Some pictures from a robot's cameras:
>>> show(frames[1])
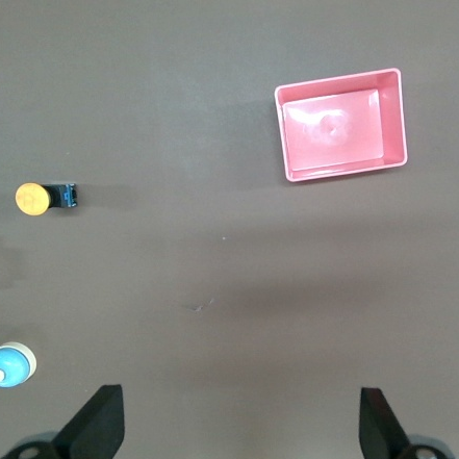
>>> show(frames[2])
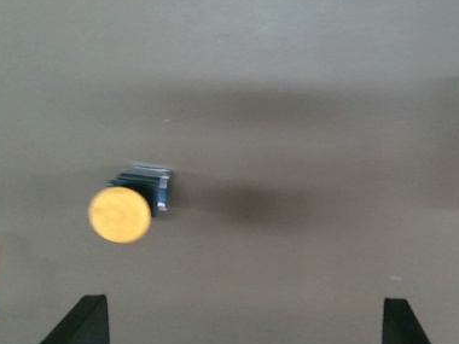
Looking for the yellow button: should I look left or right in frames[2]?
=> left
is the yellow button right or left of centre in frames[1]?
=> left
